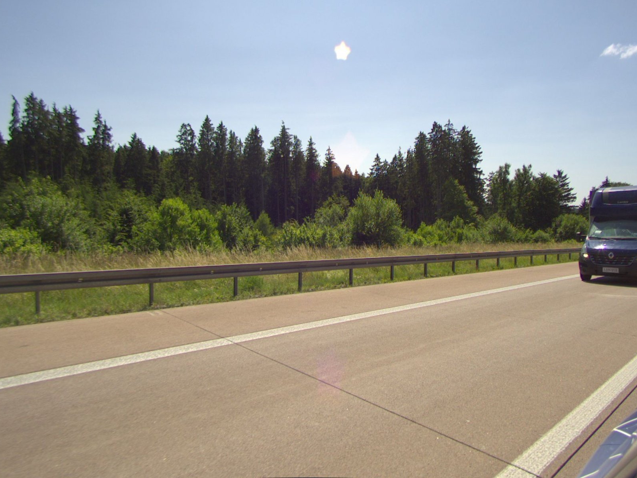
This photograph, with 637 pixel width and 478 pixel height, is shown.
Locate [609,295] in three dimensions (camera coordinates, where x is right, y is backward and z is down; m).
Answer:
(7.25, -10.05, 1.35)

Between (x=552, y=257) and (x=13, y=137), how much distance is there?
93.7 meters

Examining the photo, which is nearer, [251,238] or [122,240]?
[122,240]

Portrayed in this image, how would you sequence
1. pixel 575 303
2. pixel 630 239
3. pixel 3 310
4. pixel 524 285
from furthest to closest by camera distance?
pixel 630 239, pixel 524 285, pixel 575 303, pixel 3 310

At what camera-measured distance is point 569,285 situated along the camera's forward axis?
11.8m

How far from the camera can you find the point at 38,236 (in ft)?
74.8

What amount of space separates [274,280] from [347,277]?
230 centimetres

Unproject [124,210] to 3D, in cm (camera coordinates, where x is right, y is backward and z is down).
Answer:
(-1536, -3092, -219)

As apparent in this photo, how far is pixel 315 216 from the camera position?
5186cm

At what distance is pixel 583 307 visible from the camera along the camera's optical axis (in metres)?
8.33

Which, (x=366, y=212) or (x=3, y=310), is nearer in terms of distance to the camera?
(x=3, y=310)

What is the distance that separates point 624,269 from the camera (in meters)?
12.6

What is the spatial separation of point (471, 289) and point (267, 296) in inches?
217

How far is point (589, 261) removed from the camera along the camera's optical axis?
13.4 m

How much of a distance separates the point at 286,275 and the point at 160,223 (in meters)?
19.5

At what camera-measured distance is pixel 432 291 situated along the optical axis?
10435mm

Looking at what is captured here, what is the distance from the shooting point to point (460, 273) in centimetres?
1529

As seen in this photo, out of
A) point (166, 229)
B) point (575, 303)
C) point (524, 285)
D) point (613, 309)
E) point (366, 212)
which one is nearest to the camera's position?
point (613, 309)

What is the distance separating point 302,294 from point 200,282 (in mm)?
3007

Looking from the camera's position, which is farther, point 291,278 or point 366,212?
point 366,212

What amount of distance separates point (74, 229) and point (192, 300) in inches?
816

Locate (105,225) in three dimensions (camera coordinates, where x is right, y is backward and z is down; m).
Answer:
(-17.37, -31.82, -1.08)

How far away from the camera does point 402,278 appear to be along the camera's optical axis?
13.9m
